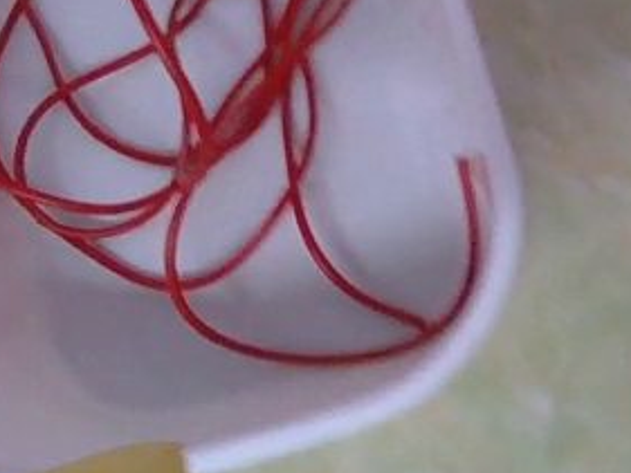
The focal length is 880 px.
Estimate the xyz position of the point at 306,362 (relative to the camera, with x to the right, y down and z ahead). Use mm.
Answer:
(-2, 36, 262)

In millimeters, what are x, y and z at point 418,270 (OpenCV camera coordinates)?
(31, 10, 258)

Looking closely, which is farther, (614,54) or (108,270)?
(108,270)

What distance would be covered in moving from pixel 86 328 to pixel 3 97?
82 mm

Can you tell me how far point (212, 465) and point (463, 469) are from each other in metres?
0.083

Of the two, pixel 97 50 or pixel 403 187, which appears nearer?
pixel 403 187

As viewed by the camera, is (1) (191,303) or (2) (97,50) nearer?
(1) (191,303)

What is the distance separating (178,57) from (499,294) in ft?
0.476

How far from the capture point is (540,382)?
0.251 meters

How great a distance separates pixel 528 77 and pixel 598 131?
1.08 inches

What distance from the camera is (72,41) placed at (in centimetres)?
29.7

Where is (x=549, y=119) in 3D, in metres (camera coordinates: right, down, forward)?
(0.072, -0.036, 0.261)

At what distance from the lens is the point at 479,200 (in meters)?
0.249

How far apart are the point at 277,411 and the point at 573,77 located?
13.2 cm

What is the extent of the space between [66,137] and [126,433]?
96 millimetres

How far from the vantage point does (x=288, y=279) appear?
26.8cm

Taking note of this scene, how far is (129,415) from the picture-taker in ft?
0.887

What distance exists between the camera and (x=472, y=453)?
0.253 m

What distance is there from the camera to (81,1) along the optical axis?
0.979 feet

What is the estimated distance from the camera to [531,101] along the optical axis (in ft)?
0.865

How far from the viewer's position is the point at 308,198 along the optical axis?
0.270 meters
